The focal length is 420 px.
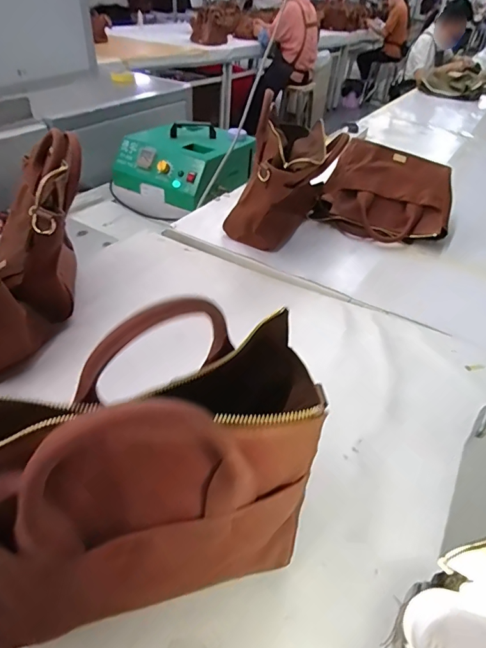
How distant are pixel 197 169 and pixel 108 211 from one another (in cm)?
29.4

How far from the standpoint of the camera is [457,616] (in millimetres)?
135

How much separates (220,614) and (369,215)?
0.81m

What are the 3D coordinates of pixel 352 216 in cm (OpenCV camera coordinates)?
(23.4, -23.0, 88.8)

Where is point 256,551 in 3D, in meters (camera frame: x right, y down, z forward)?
(0.011, 0.174, 0.318)

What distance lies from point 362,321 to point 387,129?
1.46m

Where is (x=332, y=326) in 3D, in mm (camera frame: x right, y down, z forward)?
(142, 5, 663)

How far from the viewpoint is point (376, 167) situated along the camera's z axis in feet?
3.04

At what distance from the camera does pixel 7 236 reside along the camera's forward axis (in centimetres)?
70.6

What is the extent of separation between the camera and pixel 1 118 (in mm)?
1066

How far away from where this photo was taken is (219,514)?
0.864 feet

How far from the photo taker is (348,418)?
20.60 inches

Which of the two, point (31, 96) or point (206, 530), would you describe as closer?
point (206, 530)

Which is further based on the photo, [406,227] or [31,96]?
[31,96]

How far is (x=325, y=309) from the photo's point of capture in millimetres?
689

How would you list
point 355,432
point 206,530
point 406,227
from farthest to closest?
point 406,227, point 355,432, point 206,530

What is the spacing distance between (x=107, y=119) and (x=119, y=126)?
2.06 inches

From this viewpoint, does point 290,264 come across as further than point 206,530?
Yes

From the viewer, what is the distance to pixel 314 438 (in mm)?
273

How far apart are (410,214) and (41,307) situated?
73.8 centimetres

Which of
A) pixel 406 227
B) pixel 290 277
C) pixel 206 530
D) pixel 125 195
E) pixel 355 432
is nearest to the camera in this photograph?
pixel 206 530

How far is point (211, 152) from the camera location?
113.6cm

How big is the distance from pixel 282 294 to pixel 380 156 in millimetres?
476
